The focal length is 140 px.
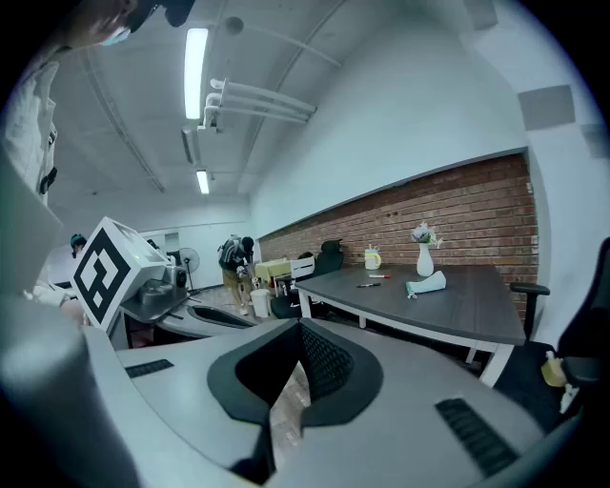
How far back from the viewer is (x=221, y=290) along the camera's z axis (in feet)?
12.473

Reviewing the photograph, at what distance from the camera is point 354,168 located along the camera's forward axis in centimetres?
123.3

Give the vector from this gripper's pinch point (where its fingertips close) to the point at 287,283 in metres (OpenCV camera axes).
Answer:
(-0.169, 0.414, 1.669)

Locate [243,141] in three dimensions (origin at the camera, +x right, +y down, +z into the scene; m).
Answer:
(-1.138, -2.073, 2.357)

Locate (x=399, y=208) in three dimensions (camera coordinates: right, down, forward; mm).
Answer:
(833, -324, 1058)

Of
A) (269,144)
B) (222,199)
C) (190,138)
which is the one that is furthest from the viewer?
(222,199)

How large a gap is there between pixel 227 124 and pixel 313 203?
1904mm

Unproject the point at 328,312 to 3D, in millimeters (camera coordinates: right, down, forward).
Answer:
(283, 688, 1417)

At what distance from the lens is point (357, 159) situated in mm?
1180

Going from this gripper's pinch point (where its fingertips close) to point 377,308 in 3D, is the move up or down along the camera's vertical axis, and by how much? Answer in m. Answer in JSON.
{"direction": "down", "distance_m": 0.199}

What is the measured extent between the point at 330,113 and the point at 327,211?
1209 millimetres

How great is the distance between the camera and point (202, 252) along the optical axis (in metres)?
3.967

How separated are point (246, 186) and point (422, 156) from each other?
4502mm

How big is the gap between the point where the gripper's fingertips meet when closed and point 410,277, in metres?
0.946

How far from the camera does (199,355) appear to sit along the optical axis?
0.162 ft

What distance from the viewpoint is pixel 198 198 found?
12.872ft

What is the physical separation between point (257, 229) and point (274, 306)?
125.04 inches

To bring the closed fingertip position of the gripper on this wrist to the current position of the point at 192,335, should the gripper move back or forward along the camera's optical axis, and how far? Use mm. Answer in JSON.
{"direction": "back", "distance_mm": 20}

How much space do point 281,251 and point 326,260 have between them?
179.9cm

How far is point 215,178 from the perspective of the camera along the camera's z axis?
133.24 inches

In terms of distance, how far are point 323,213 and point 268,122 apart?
1893 millimetres

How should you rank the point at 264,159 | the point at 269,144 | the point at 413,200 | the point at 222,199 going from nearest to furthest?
the point at 413,200, the point at 269,144, the point at 264,159, the point at 222,199

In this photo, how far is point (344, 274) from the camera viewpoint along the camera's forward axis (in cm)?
115.5

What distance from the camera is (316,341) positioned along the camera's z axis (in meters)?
0.085

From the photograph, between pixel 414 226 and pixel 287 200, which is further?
pixel 287 200

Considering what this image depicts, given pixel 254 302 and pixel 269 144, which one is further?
pixel 269 144

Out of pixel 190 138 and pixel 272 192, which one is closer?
pixel 190 138
